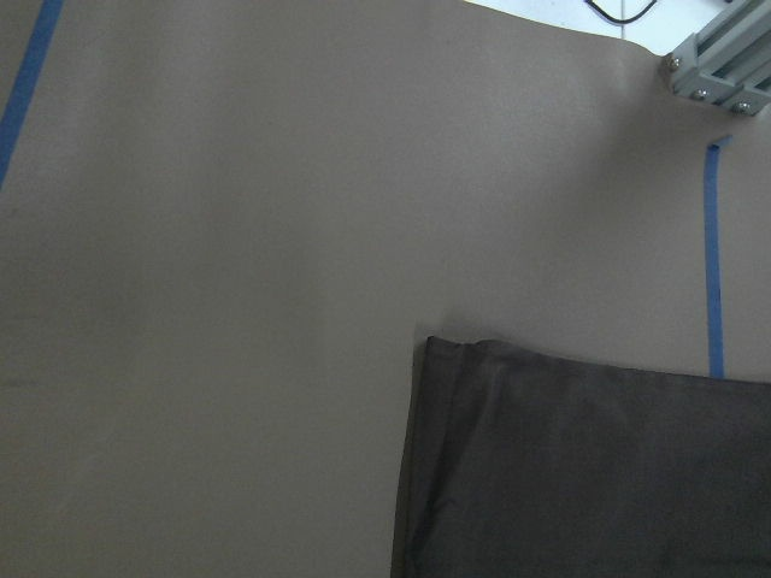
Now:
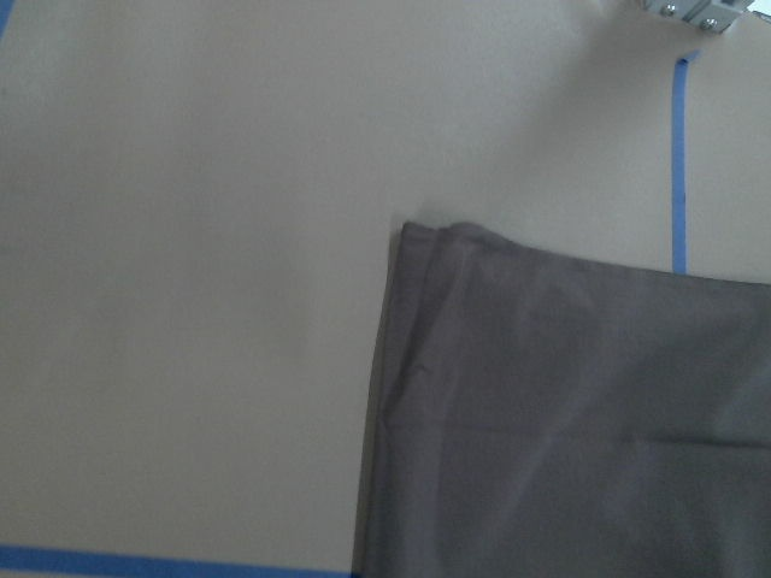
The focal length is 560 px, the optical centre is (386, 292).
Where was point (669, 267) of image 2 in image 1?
[705, 369]
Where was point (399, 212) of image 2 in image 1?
[423, 322]
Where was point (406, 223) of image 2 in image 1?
[430, 337]
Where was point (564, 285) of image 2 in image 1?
[597, 398]
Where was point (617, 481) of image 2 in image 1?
out of view
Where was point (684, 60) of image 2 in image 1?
[716, 146]
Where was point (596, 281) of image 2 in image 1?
[631, 391]
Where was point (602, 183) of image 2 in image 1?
[634, 283]
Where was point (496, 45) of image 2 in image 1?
[521, 138]
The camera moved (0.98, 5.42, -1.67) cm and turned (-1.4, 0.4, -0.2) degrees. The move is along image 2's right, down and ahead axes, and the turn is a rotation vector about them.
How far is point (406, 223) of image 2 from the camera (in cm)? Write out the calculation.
Match in image 1: (430, 337)
Lens distortion: small
Corrected for the turn = (430, 337) rotated by (1.4, -0.4, 0.2) degrees = (426, 323)
Parallax in y = 323 − 223 = 100 px
Pixels from centre = 323 − 292 = 31 px
Depth = (focal length × move down − pixels from centre × move ahead) / parallax = (560 × 5.42 − 31 × (-1.67)) / 100 = (3035.2 − (-51.77)) / 100 = 3086.97 / 100 = 30.9 cm
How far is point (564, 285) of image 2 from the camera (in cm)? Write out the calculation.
Match in image 1: (597, 398)
Lens distortion: small
Corrected for the turn = (597, 398) rotated by (1.4, -0.4, 0.2) degrees = (591, 384)
Parallax in y = 384 − 285 = 99 px
Pixels from centre = 384 − 292 = 92 px
Depth = (focal length × move down − pixels from centre × move ahead) / parallax = (560 × 5.42 − 92 × (-1.67)) / 99 = (3035.2 − (-153.64)) / 99 = 3188.84 / 99 = 32.2 cm
